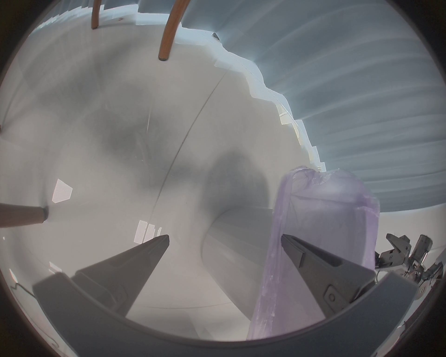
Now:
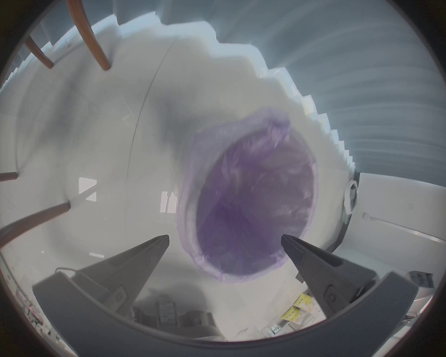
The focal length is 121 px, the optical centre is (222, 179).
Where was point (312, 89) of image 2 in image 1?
[320, 139]
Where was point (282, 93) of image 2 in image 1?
[298, 142]
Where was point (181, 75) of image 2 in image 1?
[235, 103]
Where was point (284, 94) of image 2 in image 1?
[299, 143]
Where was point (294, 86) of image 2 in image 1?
[306, 137]
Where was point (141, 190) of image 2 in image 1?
[175, 221]
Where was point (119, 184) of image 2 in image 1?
[142, 207]
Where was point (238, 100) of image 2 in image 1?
[274, 143]
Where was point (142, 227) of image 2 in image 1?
[163, 274]
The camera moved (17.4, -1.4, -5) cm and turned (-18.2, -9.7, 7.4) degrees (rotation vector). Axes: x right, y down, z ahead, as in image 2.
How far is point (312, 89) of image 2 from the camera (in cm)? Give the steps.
In image 1: (320, 139)
Lens distortion: too large to triangulate
Estimated depth ≈ 39.2 cm
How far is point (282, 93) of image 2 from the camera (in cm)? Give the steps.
In image 1: (298, 142)
Lens distortion: too large to triangulate
Estimated depth ≈ 44.6 cm
